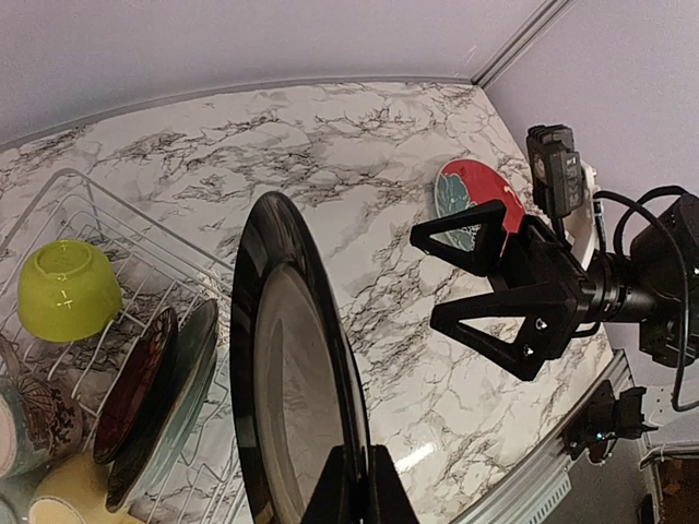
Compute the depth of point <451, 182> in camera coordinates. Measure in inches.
23.1 in.
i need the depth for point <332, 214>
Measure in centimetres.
50.0 cm.
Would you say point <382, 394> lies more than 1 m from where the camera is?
No.
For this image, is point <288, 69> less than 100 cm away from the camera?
Yes.
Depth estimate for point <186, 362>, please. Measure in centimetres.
21.9 cm.
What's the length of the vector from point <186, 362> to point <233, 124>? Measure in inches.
15.1 in.
